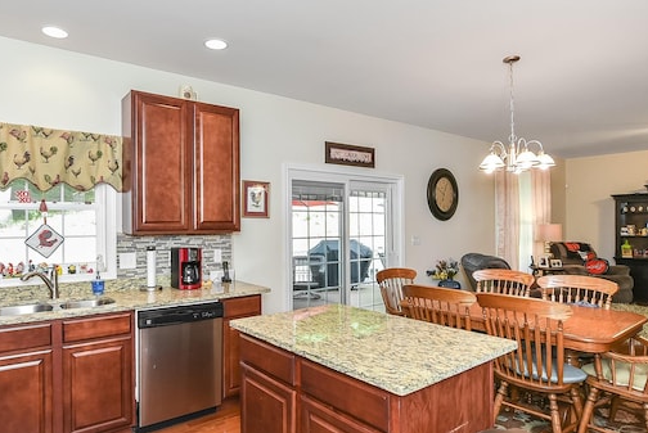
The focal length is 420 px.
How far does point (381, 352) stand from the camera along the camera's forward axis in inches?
68.2

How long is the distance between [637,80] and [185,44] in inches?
153

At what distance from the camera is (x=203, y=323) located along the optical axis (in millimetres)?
2980

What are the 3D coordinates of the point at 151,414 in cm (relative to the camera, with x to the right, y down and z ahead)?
(-118, 135, 277)

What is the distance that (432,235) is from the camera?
19.4 feet

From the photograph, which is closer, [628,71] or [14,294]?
[14,294]

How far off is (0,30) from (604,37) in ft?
13.5

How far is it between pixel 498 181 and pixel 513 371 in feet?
15.6

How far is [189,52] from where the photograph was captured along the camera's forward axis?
120 inches

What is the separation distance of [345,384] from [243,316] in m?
1.77

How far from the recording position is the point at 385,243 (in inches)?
214

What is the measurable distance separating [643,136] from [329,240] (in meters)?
5.17

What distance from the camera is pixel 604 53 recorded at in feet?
10.7

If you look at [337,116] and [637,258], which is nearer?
[337,116]

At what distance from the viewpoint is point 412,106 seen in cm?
467

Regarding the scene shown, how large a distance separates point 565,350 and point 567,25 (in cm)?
208

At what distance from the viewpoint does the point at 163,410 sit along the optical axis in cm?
283

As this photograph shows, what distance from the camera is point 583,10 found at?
102 inches

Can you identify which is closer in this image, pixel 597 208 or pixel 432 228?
pixel 432 228

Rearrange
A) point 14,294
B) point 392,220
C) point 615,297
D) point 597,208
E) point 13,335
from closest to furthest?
1. point 13,335
2. point 14,294
3. point 392,220
4. point 615,297
5. point 597,208

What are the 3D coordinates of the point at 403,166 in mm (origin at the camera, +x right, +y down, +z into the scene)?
(1021, -656, 5519)

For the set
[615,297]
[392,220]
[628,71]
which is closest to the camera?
[628,71]

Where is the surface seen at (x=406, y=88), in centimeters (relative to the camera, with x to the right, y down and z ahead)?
(78, -123, 402)
